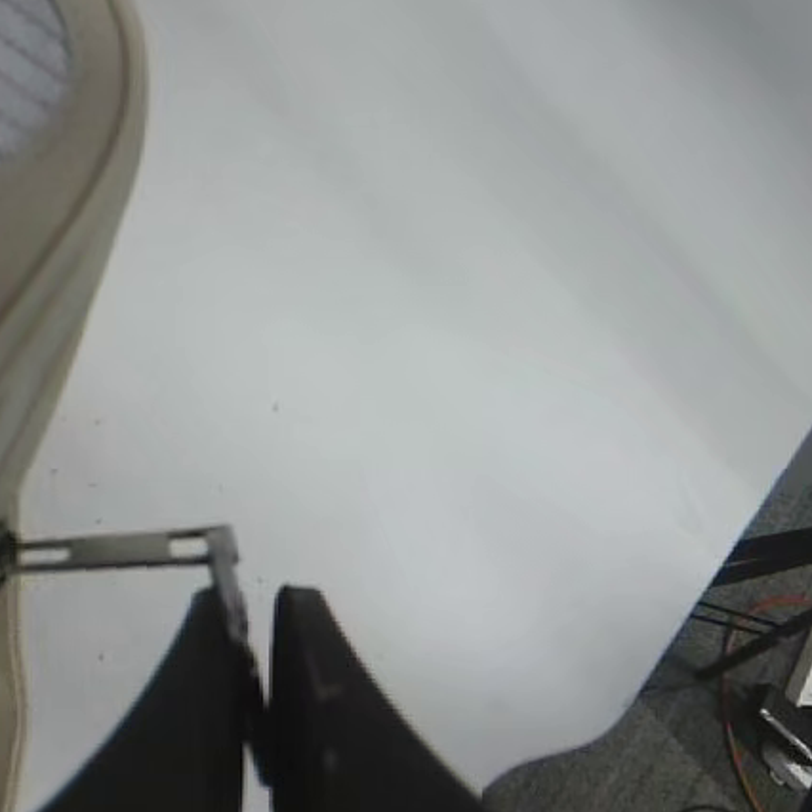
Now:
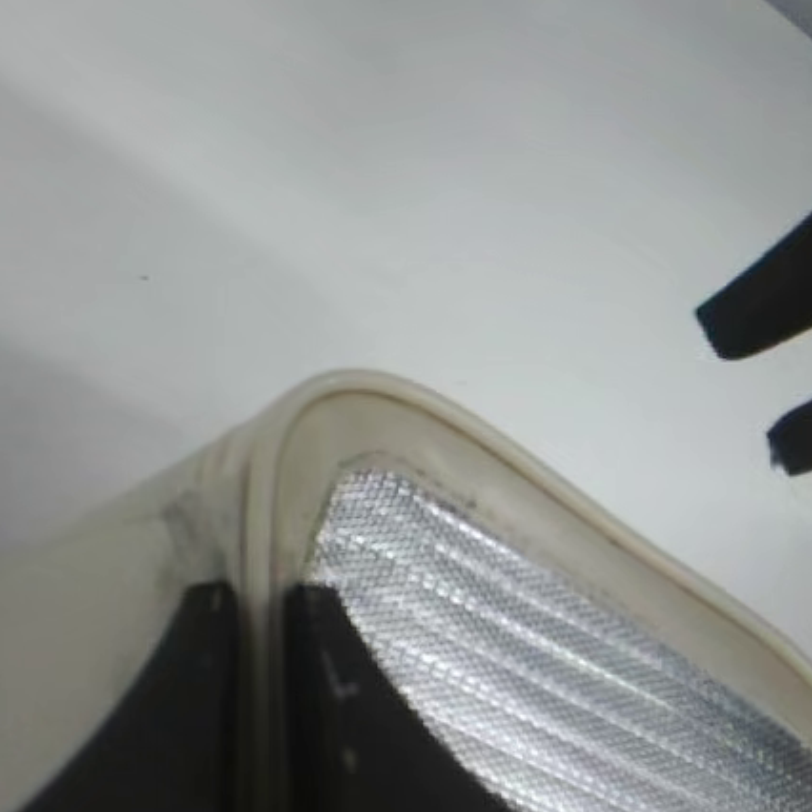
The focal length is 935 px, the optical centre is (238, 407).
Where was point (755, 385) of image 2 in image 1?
[657, 380]
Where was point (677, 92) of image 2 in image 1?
[699, 91]
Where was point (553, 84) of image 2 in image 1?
[544, 22]
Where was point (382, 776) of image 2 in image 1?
on the gripper
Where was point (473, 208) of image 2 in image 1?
[385, 78]
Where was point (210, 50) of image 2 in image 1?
out of view
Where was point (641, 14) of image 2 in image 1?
[689, 10]
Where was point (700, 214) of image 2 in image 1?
[670, 203]
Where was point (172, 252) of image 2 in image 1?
out of view
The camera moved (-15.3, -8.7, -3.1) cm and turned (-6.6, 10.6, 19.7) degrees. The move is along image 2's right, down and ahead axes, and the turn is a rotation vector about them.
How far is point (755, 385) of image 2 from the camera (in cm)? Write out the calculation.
Match in image 1: (657, 380)
Lens distortion: small
With the camera's turn undone = (657, 380) rotated by (6.6, -10.6, -19.7) degrees = (422, 172)
Shift in x = 422 − 755 = -333 px
Pixels from centre = 422 − 238 = 184 px
Depth = (focal length × move right − pixels from centre × move ahead) / shift = (935 × (-15.3) − 184 × (-3.1)) / (-333) = (-14305.5 − (-570.4)) / (-333) = -13735.1 / (-333) = 41.2 cm
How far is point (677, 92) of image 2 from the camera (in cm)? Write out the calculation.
Match in image 1: (699, 91)
Lens distortion: small
With the camera's turn undone = (699, 91) rotated by (6.6, -10.6, -19.7) degrees = (375, -119)
Shift in x = 375 − 677 = -302 px
Pixels from centre = 375 − 238 = 137 px
Depth = (focal length × move right − pixels from centre × move ahead) / shift = (935 × (-15.3) − 137 × (-3.1)) / (-302) = (-14305.5 − (-424.7)) / (-302) = -13880.8 / (-302) = 46.0 cm
